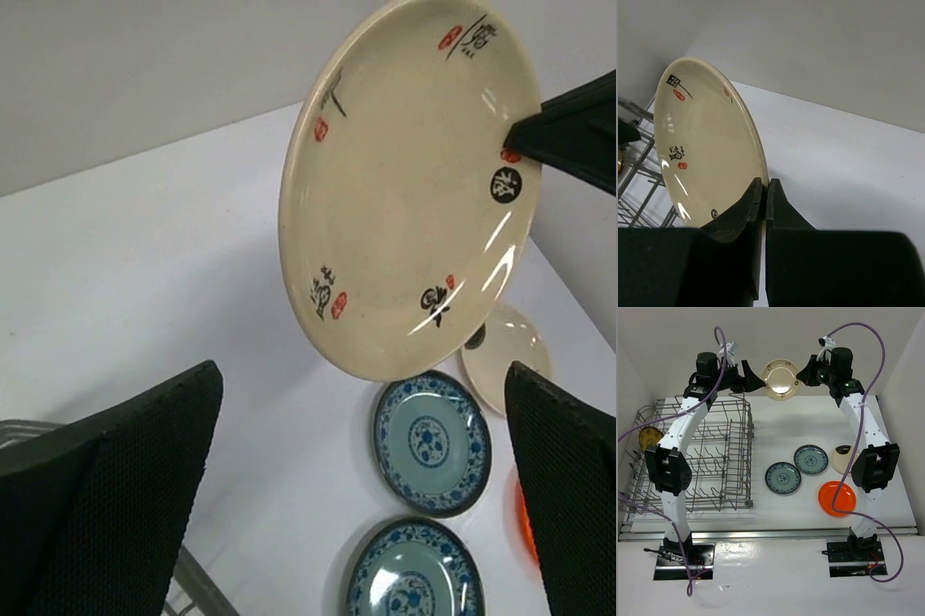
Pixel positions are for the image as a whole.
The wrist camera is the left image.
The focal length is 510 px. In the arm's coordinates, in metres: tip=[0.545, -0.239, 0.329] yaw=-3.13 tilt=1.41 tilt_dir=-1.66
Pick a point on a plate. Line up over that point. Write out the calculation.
Plate: at (406, 193)
Going straight down, the gripper lands at: (165, 497)
Offset right in the image ~ 0.028 m
Offset up in the image ~ 0.091 m
Image right, in the arm's axes = (cos(yaw), sin(yaw)) = (cos(-3.13), sin(-3.13)) = (-1.000, -0.012)
Image up, in the arm's axes = (-sin(yaw), cos(yaw)) = (0.012, -1.000)
Move = offset right * image right + offset up * image up = 0.028 * (-1.000, -0.012) + 0.091 * (0.012, -1.000) = (-0.027, -0.091) m
New position = tip + move = (0.545, -0.239) + (-0.027, -0.091) = (0.518, -0.330) m
Length of the move = sqrt((-0.027)**2 + (-0.091)**2) = 0.095 m
Lined up before the move (within 0.02 m)? 0.095 >= 0.02, so no
